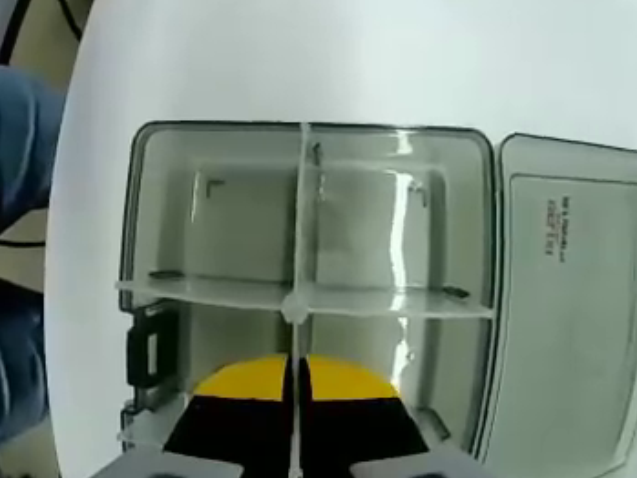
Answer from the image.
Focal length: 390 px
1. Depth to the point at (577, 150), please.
118 millimeters
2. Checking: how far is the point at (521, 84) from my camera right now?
155 millimeters
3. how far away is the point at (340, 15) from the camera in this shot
160 millimeters
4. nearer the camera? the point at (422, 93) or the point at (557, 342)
The point at (557, 342)
